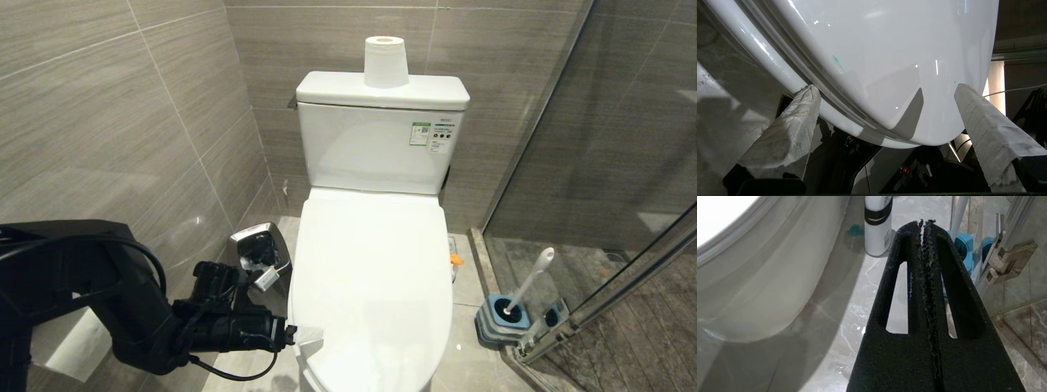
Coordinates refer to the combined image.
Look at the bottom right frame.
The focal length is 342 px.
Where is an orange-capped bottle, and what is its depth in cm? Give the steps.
Position in the image: (878, 210)
Endpoints: (863, 210), (892, 210)
Apparent size = 892 - 863 = 29 px
Real size ~ 6.4 cm
Depth = focal length * real size / apparent size = 342 * 6.4 / 29 = 75.5 cm
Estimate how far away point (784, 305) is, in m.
0.68
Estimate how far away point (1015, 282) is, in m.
0.62
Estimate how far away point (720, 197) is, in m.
0.40
